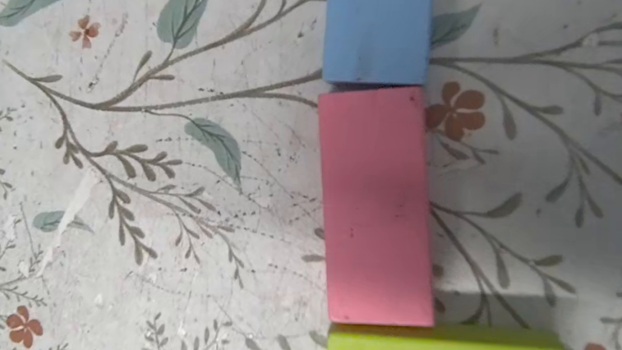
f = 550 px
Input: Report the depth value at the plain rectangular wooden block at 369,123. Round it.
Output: 15 centimeters
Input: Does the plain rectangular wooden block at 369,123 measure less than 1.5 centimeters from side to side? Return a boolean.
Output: false
